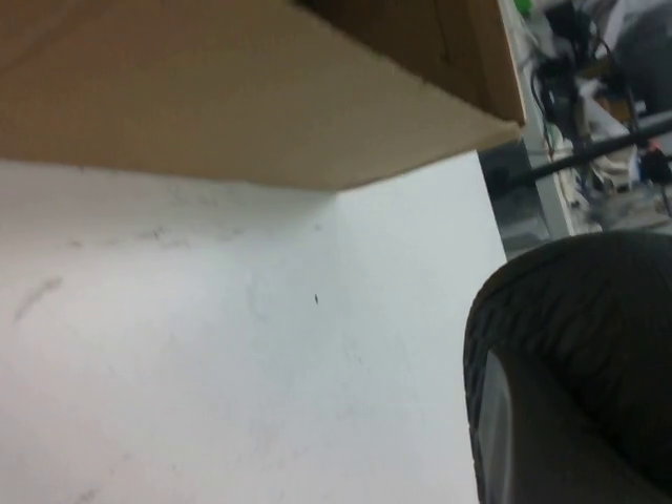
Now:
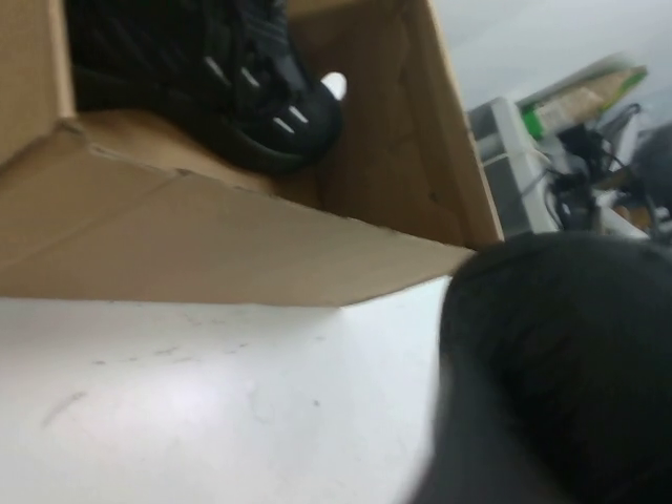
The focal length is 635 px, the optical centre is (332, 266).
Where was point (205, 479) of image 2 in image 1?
[203, 377]
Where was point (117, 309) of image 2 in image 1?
[90, 183]
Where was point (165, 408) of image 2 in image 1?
[154, 300]
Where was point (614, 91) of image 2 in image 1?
out of view
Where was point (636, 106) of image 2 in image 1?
out of view
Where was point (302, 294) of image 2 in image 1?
[303, 173]
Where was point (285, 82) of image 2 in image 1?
out of view
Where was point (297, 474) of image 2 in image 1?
[299, 369]
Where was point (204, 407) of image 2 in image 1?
[198, 299]
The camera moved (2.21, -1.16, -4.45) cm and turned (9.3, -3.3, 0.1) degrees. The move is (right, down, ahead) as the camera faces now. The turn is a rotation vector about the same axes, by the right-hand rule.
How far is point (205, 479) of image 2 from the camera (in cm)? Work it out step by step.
Match in image 1: (203, 377)
Lens distortion: small
Without the rotation = (203, 377) rotated by (-9.3, 3.3, -0.1) degrees = (236, 486)
Disparity in x = 236 − 205 = 31 px
Pixels from centre = 236 − 332 = -96 px
Depth = (focal length × move right − pixels from centre × move ahead) / disparity = (635 × 2.21 − (-96) × (-4.45)) / 31 = (1403.35 − 427.2) / 31 = 976.15 / 31 = 31.5 cm
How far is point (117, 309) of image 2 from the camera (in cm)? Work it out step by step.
Match in image 1: (90, 183)
Lens distortion: small
Without the rotation = (90, 183) rotated by (-9.3, 3.3, -0.1) degrees = (133, 288)
Disparity in y = 288 − 309 = -21 px
Pixels from centre = 288 − 266 = 22 px
Depth = (focal length × move down − pixels from centre × move ahead) / disparity = (635 × (-1.16) − 22 × (-4.45)) / (-21) = (-736.6 − (-97.9)) / (-21) = -638.7 / (-21) = 30.4 cm
